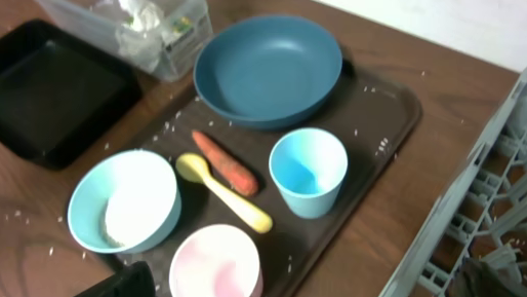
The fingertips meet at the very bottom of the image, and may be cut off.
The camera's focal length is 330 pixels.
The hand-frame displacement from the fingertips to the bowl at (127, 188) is 212 millimetres left, 123 millimetres down and 288 millimetres forward.
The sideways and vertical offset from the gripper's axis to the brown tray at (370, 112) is 96 millimetres right and 49 millimetres down.
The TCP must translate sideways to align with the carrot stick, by 77 millimetres left.
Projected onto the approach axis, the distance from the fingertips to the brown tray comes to 372 millimetres.
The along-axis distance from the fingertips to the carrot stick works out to 282 millimetres.
